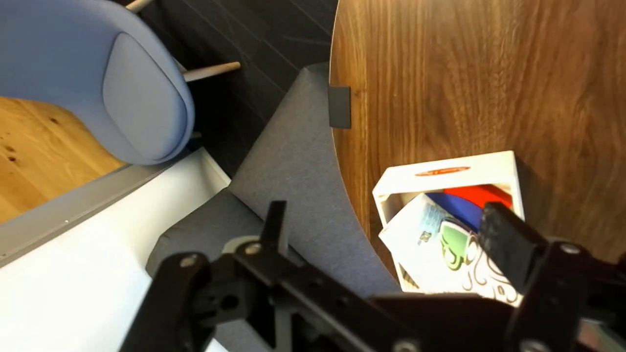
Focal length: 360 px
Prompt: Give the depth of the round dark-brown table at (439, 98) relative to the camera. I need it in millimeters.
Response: About 365 millimeters from the camera.

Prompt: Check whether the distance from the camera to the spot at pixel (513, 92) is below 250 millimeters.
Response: No.

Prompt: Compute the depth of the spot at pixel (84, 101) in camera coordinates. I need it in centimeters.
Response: About 163.0 centimeters from the camera.

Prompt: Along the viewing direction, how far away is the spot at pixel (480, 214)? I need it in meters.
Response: Roughly 0.354 meters.

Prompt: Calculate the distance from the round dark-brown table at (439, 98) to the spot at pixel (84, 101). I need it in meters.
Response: My estimate is 1.746 meters.

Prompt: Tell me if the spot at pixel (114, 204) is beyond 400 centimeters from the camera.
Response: No.

